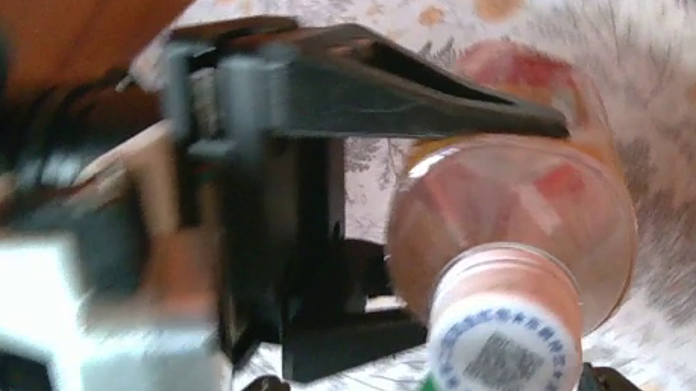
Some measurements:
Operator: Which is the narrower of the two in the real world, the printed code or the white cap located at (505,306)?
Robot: printed code
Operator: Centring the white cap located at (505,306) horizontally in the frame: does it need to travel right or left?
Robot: left
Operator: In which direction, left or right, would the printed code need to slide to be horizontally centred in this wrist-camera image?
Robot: left
